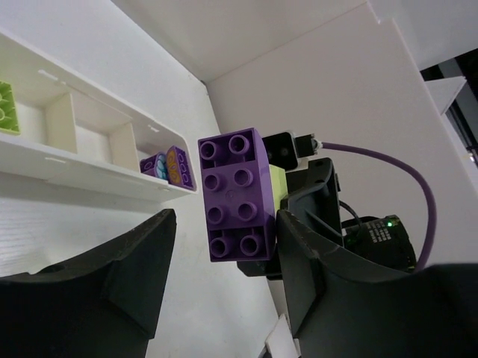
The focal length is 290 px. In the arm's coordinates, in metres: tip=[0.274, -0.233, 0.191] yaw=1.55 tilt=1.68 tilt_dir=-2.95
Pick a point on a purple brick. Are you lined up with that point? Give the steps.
Purple brick: at (234, 162)
Where the gripper would land if lowered straight down: left of the picture
Gap right in the picture ≈ -0.018 m (as if seen from straight overhead; perspective puts the point's pixel right of the landing spot)
Gap up in the picture ≈ 0.016 m
Picture right, in the arm's axes = (cos(yaw), sin(yaw)) = (cos(1.55), sin(1.55)) = (0.021, 1.000)
Picture up, in the arm's axes = (-sin(yaw), cos(yaw)) = (-1.000, 0.021)
Move = gap right · picture right + gap up · picture up = -0.018 · (0.021, 1.000) + 0.016 · (-1.000, 0.021) = (-0.016, -0.018) m
Target = tip + move = (0.274, -0.233) + (-0.016, -0.018) = (0.258, -0.251) m
Distance to move = √((-0.016)² + (-0.018)²) = 0.024 m
Lined up (within 0.02 m)? 0.024 ≥ 0.02, so no
